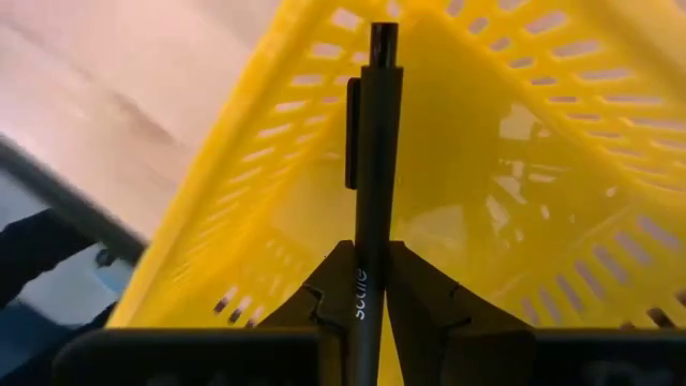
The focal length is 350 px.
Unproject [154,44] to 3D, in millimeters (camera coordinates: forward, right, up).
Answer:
(120, -64, 53)

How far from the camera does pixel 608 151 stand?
0.099 m

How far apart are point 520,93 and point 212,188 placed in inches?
3.53

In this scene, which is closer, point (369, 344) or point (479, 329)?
point (479, 329)

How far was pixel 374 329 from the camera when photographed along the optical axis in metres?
0.096

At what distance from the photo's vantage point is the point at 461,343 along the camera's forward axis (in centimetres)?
5.5

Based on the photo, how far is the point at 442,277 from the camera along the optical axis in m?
0.079

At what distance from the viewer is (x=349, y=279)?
0.256 feet

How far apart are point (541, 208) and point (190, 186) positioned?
0.341 ft

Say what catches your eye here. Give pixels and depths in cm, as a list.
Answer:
- yellow bin [536,129]: 10.2 cm
- clip [353,140]: 9.2 cm
- black pen [370,161]: 8.5 cm

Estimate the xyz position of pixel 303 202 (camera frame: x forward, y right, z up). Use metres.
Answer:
(0.130, -0.013, -0.002)

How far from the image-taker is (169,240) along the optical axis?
0.092 metres

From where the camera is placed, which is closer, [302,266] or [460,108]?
[460,108]

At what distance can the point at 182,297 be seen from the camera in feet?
0.433

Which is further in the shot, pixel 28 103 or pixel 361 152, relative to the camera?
pixel 28 103

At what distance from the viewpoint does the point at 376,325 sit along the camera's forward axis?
0.096m

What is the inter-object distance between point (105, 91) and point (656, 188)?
0.186m

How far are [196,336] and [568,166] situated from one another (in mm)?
111
